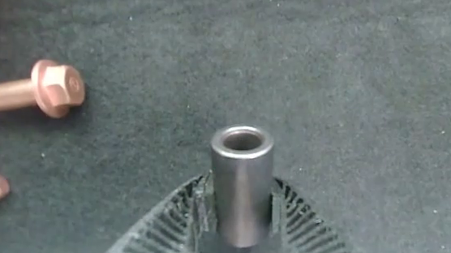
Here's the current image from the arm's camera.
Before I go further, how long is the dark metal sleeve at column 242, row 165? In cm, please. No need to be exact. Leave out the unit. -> 4
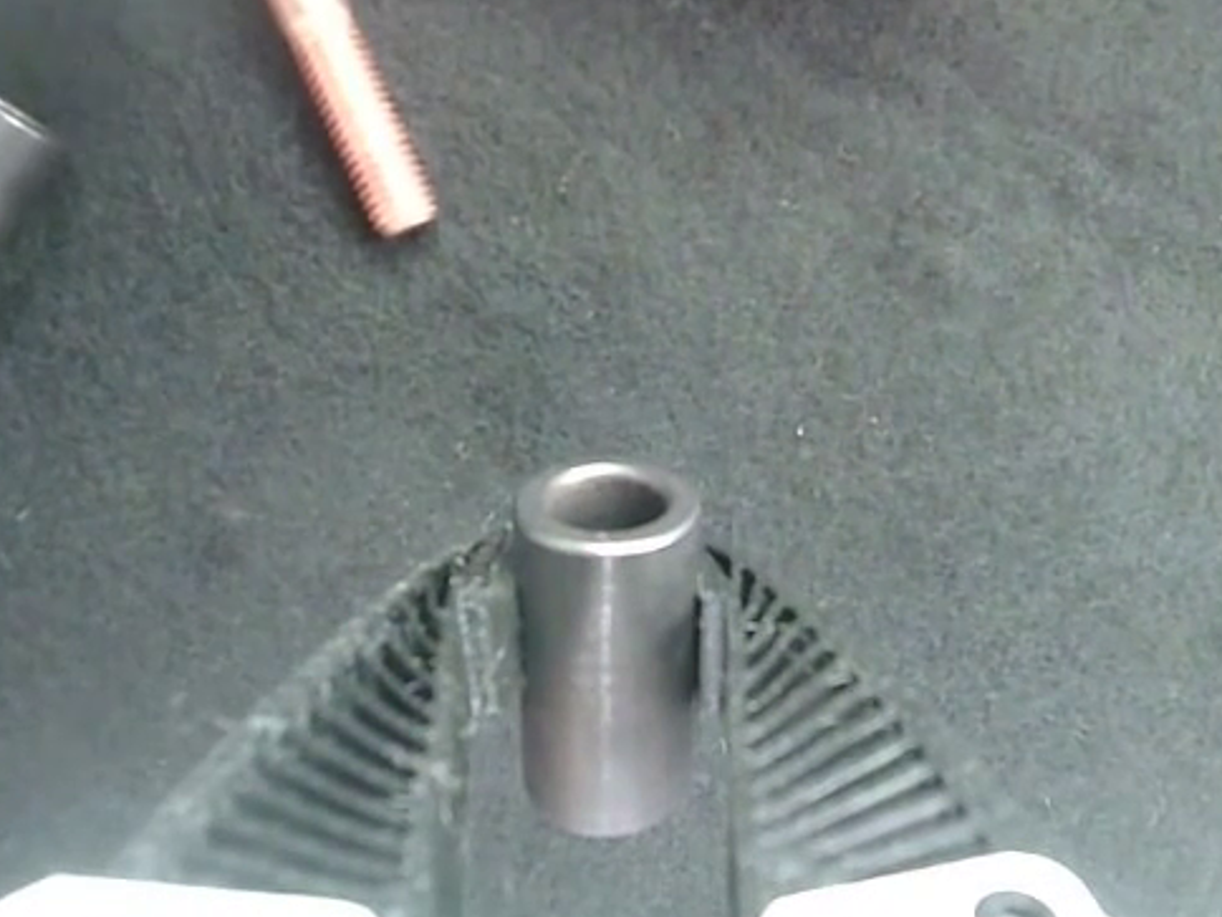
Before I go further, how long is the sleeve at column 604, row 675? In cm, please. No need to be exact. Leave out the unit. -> 4
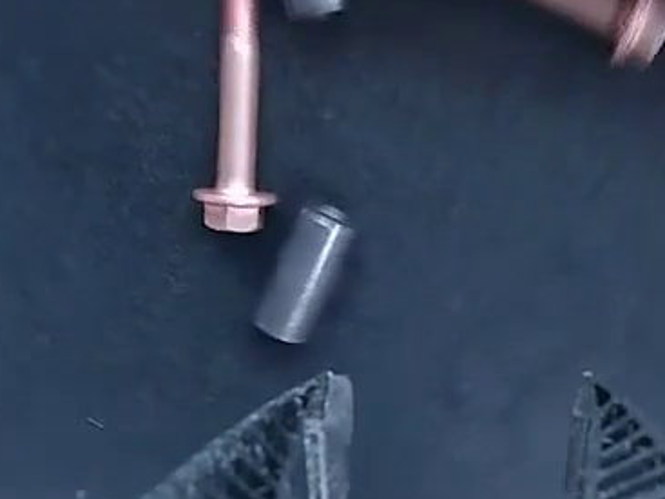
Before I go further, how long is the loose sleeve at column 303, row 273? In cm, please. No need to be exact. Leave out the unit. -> 4
